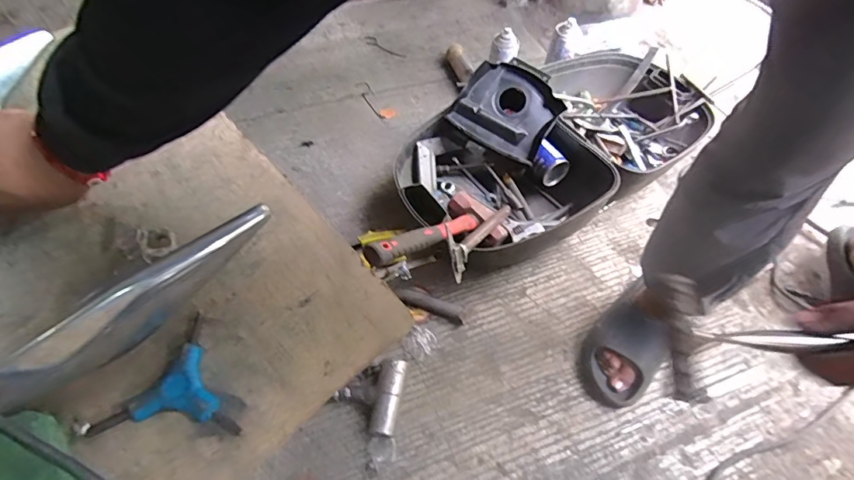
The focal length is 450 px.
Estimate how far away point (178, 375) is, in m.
0.318
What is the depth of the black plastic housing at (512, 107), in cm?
91.0
